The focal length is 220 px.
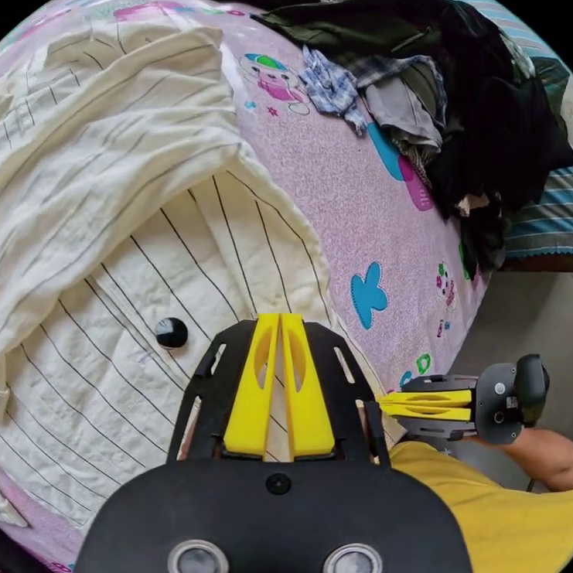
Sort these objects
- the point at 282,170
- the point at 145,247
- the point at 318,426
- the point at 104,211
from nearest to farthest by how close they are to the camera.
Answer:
the point at 318,426 < the point at 104,211 < the point at 145,247 < the point at 282,170

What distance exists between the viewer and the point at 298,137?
0.226 meters

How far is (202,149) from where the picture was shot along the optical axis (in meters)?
0.128

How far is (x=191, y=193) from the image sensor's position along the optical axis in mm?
153

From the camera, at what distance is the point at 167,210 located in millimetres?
145

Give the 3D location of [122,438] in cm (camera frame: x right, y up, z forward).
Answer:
(-13.6, -12.1, 11.7)

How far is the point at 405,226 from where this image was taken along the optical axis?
329 millimetres

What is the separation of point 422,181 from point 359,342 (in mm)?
381

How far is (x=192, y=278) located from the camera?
0.505 ft

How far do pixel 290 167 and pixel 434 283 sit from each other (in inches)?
13.71

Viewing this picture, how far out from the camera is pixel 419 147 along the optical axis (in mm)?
342

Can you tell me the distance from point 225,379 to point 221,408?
0.043 feet

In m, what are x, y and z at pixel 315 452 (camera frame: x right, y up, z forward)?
(0.010, -0.051, 0.054)

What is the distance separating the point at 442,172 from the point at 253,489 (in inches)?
21.56

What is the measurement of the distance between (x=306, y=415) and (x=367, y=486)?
0.103 ft

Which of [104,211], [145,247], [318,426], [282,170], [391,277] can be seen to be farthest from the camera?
[391,277]

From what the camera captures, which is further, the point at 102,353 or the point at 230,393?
the point at 102,353

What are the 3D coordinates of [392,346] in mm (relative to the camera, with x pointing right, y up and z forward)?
(155, -82, 287)

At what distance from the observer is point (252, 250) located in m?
0.172

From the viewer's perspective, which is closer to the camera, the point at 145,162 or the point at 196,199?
the point at 145,162

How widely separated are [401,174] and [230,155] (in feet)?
1.111

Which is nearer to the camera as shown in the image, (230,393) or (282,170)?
(230,393)

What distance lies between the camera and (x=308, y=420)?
0.064m
